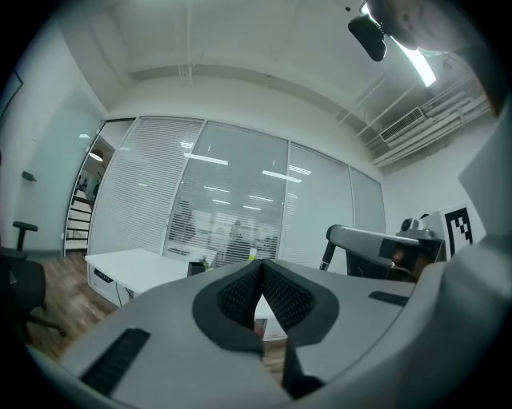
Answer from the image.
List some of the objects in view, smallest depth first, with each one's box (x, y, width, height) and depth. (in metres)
white window blind: [166, 122, 121, 145]; 1.111 m
white window blind: [280, 144, 73, 130]; 1.353 m

